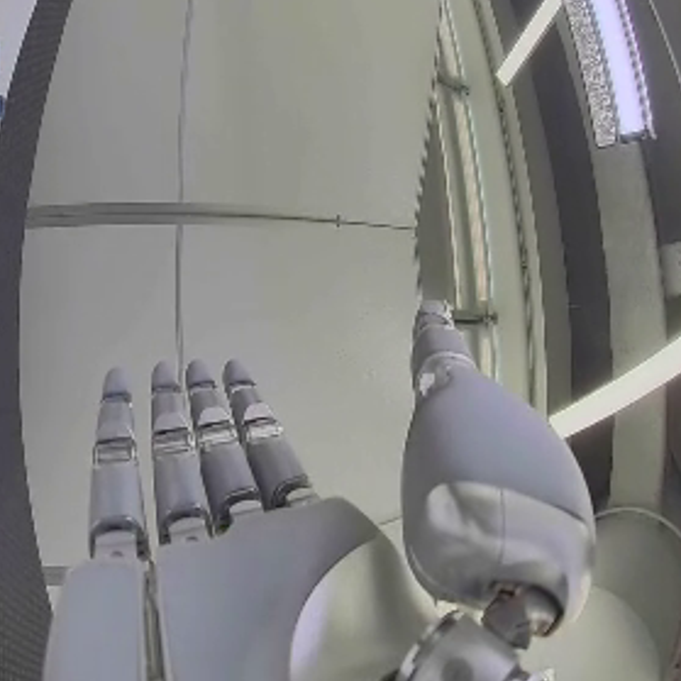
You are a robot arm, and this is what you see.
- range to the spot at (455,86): 5.7 feet.
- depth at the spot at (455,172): 5.8 feet.
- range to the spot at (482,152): 5.8 feet.
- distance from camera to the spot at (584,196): 4.7 feet.
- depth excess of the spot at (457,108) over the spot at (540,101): 1.0 feet.
